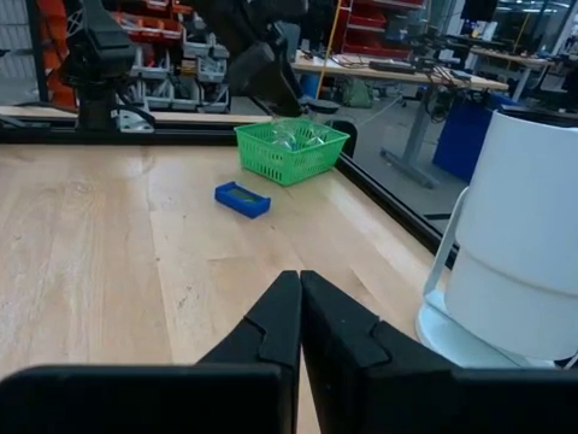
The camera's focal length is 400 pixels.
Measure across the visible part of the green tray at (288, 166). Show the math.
Physical span ~ 16.0 cm
Edges: (240, 159), (344, 144)
Apparent span = sqrt((344 - 240)**2 + (159 - 144)**2) = 105 px
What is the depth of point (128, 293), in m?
0.328
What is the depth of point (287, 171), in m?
0.537
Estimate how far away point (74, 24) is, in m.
0.520
